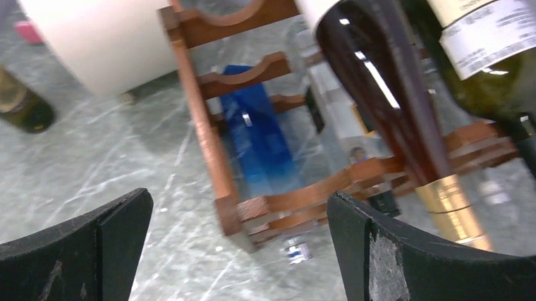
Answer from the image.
whats the distance to the wine rack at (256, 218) from the gripper fingers
A) 44 millimetres
B) 176 millimetres
C) 88 millimetres
D) 22 millimetres
Answer: C
The wine bottle at (355, 20) sideways from the fingers: how far?
A) 90 millimetres to the right
B) 90 millimetres to the left
Answer: A
I need the approach-axis distance from the fingertips to the wine bottle at (355, 20).
A) 324 millimetres
B) 163 millimetres
Answer: B
